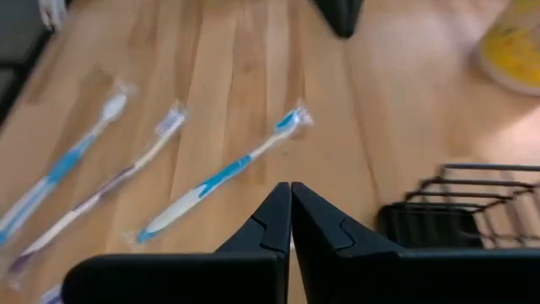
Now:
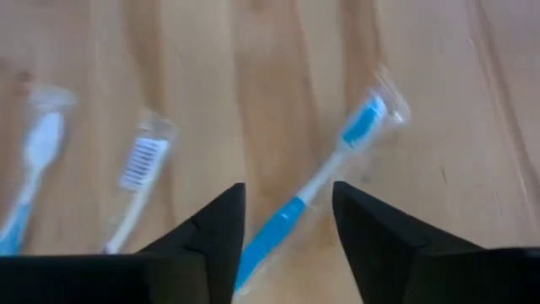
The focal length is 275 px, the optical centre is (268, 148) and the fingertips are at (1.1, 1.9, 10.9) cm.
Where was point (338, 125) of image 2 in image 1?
[276, 121]
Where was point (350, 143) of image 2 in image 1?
[280, 128]
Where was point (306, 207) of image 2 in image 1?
[252, 160]
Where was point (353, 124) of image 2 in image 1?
[283, 119]
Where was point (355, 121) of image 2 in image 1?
[285, 118]
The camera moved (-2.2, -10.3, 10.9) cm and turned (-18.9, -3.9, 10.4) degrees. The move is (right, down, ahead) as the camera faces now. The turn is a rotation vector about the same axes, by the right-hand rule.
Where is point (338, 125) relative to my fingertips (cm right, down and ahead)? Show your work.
Match in image 1: (276, 121)
Lens distortion: small
Without the rotation = (276, 121) rotated by (18.9, 3.9, -10.4) degrees = (282, 20)
Shift in y = 20 - 125 = -105 px
Pixels from centre = 20 - 148 = -128 px
Depth = (focal length · move down - pixels from centre · move ahead) / shift = (275 · (-10.3) - (-128) · 10.9) / (-105) = (-2832.5 - (-1395.2)) / (-105) = -1437.3 / (-105) = 13.7 cm
Right of the camera = (x - centre x) · depth / focal length = (338 - 268) · 13.7 / 275 = 3.5 cm
Down from the camera = (y - centre y) · depth / focal length = (125 - 148) · 13.7 / 275 = -1.1 cm
Offset = (right, down, depth) - fingertips = (3.5, -1.1, 13.7) - (1.1, 1.9, 10.9) = (2.4, -3.0, 2.8) cm
If I closed now, would that point be between the fingertips? no
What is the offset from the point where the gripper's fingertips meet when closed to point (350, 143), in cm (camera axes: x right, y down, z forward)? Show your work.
Match in image 1: (280, 128)
Lens distortion: small
Without the rotation = (280, 128) rotated by (18.9, 3.9, -10.4) degrees = (288, 27)
Shift in y = 27 - 143 = -116 px
Pixels from centre = 27 - 148 = -121 px
Depth = (focal length · move down - pixels from centre · move ahead) / shift = (275 · (-10.3) - (-121) · 10.9) / (-116) = (-2832.5 - (-1318.9)) / (-116) = -1513.6 / (-116) = 13.0 cm
Right of the camera = (x - centre x) · depth / focal length = (350 - 268) · 13.0 / 275 = 3.9 cm
Down from the camera = (y - centre y) · depth / focal length = (143 - 148) · 13.0 / 275 = -0.2 cm
Offset = (right, down, depth) - fingertips = (3.9, -0.2, 13.0) - (1.1, 1.9, 10.9) = (2.8, -2.1, 2.1) cm
If I closed now, would that point be between the fingertips? no
